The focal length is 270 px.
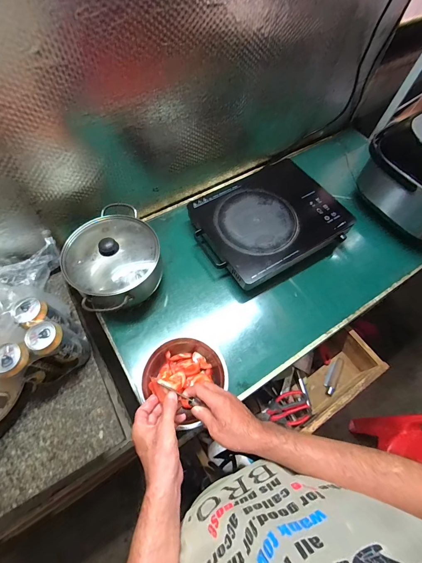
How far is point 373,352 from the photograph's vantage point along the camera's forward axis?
73.1cm

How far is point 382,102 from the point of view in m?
1.107

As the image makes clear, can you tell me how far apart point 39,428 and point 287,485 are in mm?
542

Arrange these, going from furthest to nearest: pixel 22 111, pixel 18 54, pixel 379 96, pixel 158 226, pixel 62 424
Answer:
pixel 379 96, pixel 158 226, pixel 62 424, pixel 22 111, pixel 18 54

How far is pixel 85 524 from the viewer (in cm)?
112.9

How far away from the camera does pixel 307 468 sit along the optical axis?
1.210 feet

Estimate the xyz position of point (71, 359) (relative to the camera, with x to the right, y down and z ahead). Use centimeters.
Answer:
(-30.0, 16.8, 57.3)

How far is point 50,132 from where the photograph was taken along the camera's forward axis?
52.6cm

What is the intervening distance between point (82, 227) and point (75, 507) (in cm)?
123.8

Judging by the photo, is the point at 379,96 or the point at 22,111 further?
the point at 379,96

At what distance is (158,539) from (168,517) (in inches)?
0.92

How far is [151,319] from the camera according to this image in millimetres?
680

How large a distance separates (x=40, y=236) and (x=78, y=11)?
1.586ft

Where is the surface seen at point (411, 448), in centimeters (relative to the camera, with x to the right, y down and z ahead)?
(85.5, 70.8, 113.4)

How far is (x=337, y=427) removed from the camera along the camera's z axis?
1.348m

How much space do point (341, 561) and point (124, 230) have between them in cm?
63.6

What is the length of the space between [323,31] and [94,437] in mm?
1198

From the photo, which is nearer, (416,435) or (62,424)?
(62,424)

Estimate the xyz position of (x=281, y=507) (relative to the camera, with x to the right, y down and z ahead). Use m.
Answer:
(0.077, 0.244, 0.288)

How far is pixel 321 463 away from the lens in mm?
366

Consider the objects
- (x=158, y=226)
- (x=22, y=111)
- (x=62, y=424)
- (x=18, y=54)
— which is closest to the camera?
(x=18, y=54)

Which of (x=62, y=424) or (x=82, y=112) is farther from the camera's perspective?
(x=62, y=424)

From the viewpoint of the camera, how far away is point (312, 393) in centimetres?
76.6
